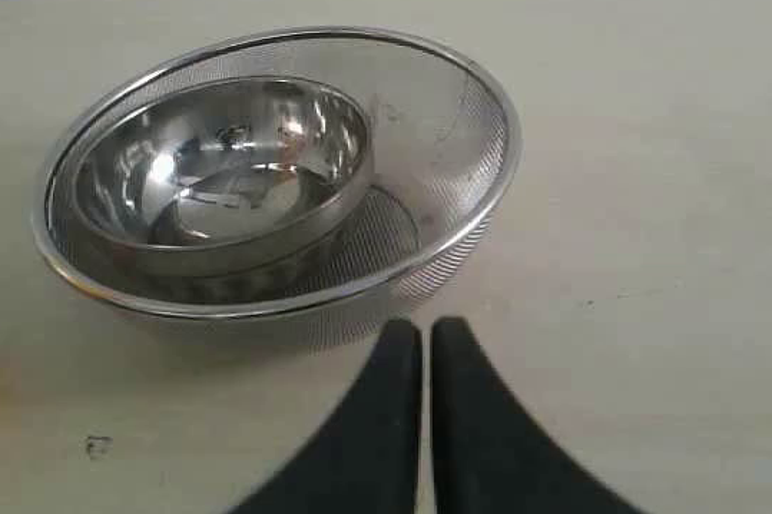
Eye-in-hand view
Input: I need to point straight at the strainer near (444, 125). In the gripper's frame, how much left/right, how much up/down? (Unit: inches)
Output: right: 0.3, down: 1.0
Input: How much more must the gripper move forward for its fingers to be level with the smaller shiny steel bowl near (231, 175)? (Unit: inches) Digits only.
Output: 8.4
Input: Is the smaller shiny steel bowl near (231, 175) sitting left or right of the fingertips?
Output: left
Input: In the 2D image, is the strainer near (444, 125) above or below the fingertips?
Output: Above.
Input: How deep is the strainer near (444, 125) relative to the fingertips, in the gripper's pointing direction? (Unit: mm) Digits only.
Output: 241
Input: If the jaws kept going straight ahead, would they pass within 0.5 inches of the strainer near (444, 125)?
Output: No.
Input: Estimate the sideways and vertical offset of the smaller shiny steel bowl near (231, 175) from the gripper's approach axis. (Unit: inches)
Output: left: 3.7, down: 1.7
